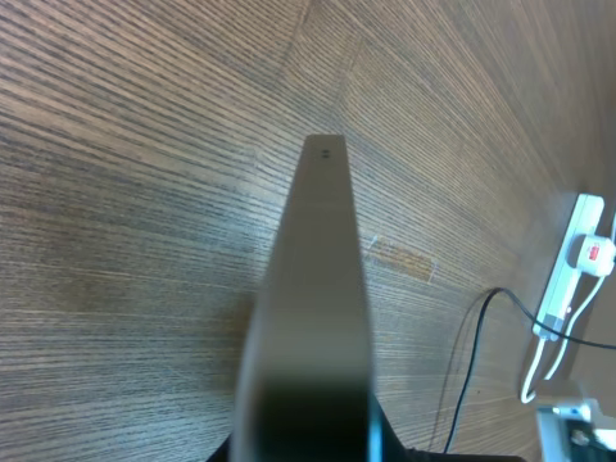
<question>Is the socket at (573, 262) at less than 10 in from the camera?
a. No
b. Yes</question>
<answer>a</answer>
<question>Between the point at (307, 41) and the socket at (573, 262), how far is it?
a. 81.4 in
b. 51.3 in
c. 32.4 in
d. 20.4 in</question>
<answer>d</answer>
<question>Check which of the point at (521, 63) and the point at (579, 407) is farther from the camera.
a. the point at (579, 407)
b. the point at (521, 63)</question>
<answer>b</answer>
<question>Tell me the distance from the viewpoint to the point at (139, 186).
a. 5.8 in
b. 2.3 in
c. 3.6 in</question>
<answer>a</answer>
<question>depth of the point at (55, 397)
a. 5.6 in
b. 2.9 in</question>
<answer>a</answer>
<question>Where along the depth axis is the point at (307, 41), counting from the camera?
a. 7.2 in
b. 14.7 in</question>
<answer>a</answer>
<question>Identify the one closer to the camera: the point at (540, 338) or the point at (561, 431).
a. the point at (561, 431)
b. the point at (540, 338)</question>
<answer>a</answer>
<question>Give me the direct distance from the point at (540, 338) to the point at (521, 63).
a. 2.3 in
b. 15.9 in
c. 4.4 in
d. 8.4 in</question>
<answer>b</answer>
